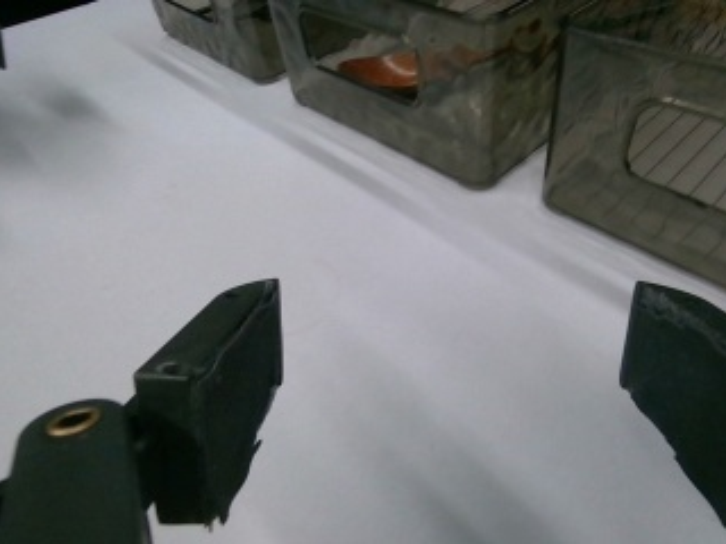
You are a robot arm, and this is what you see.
510 mm — is point 130,259 closer than that to the camera?
Yes.
I'd like to know the distance between point 681,218 and point 53,243. (Unit: millimeters)
265 mm.
Checking: how far is point 370,150 from point 130,259 (millimeters)?
123 mm.
Please compare point 230,370 and point 370,150 and say which is nearer to the camera.
Point 230,370.
From the camera's point of view, how much farther is point 53,243 than point 681,218 (millimeters)?
77 mm.
what depth is point 121,517 at
(Unit: millimeters)
48 mm.
Say the depth of point 1,393. (Unit: millimeters)
185 mm.
